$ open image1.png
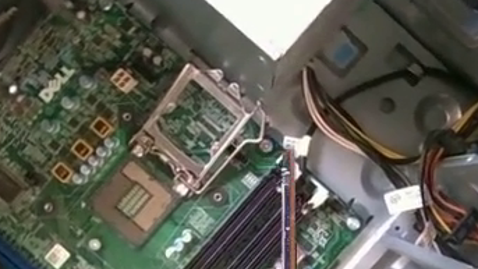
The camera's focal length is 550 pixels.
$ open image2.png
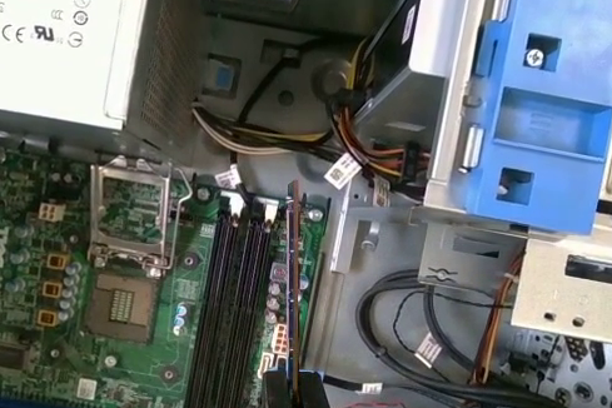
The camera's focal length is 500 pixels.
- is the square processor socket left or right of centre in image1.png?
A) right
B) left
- B) left
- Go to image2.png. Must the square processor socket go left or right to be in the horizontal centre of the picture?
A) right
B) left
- A) right
